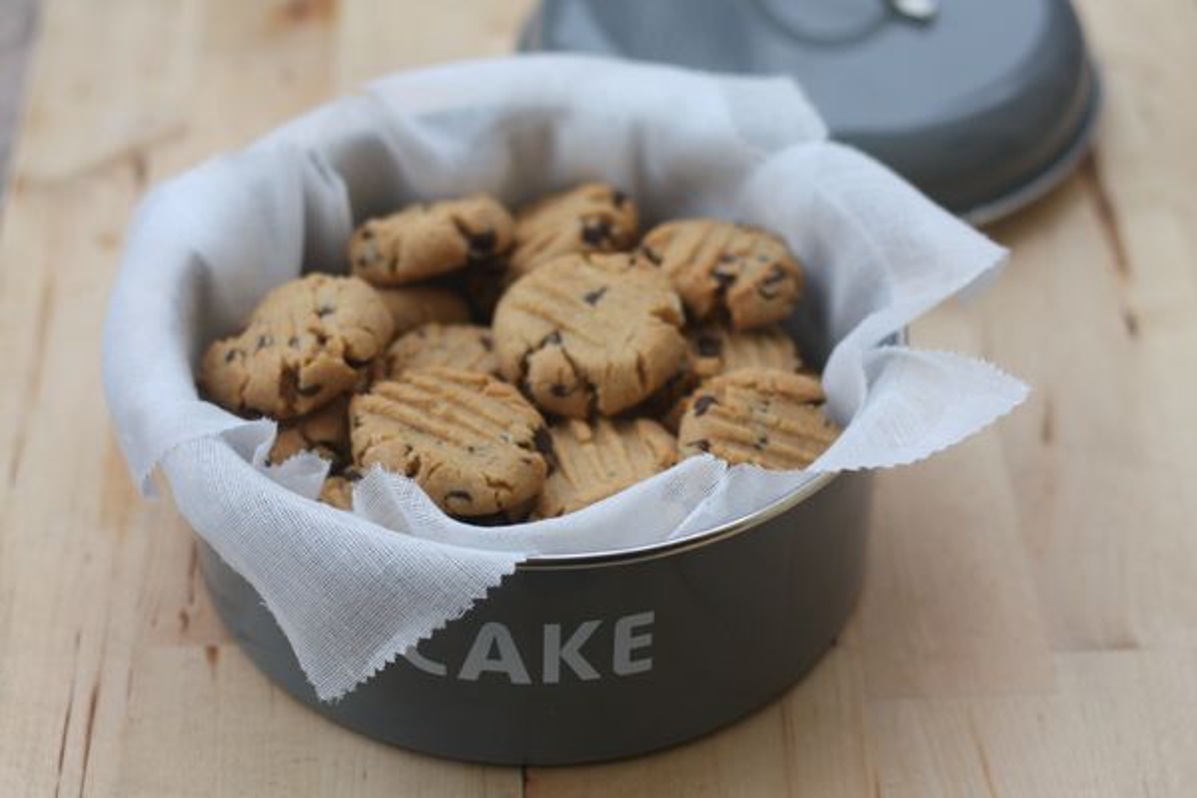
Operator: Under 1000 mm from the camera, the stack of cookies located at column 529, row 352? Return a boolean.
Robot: true
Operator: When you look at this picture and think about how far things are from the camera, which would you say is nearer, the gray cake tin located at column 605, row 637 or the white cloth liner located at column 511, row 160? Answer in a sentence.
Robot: Looking at the gray cake tin located at column 605, row 637 and the white cloth liner located at column 511, row 160, what sits nearer the lens is the gray cake tin.
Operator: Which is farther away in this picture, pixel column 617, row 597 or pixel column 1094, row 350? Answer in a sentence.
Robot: Comparing how far pixel column 617, row 597 and pixel column 1094, row 350 are from the camera, the farther is pixel column 1094, row 350.
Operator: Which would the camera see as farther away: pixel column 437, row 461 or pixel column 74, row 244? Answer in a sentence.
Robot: Measured from the camera, the farther of pixel column 437, row 461 and pixel column 74, row 244 is pixel column 74, row 244.
